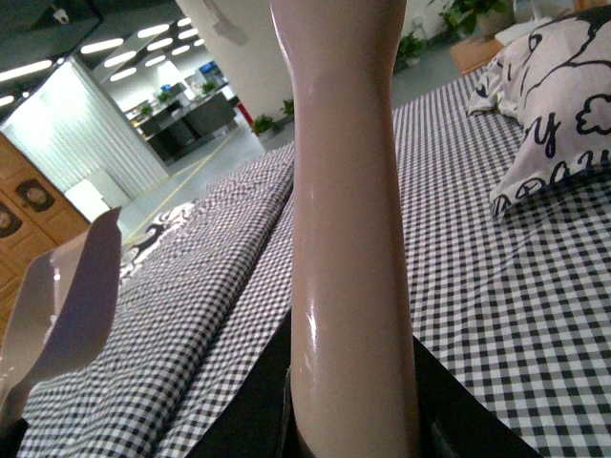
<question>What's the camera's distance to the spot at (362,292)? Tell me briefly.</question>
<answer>7.2 cm or so.</answer>
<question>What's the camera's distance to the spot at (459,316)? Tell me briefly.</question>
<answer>55.9 cm or so.</answer>
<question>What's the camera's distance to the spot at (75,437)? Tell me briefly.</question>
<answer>72.1 cm or so.</answer>
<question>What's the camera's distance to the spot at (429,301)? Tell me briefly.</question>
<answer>61.6 cm or so.</answer>
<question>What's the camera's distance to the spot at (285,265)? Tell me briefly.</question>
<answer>97.0 cm or so.</answer>
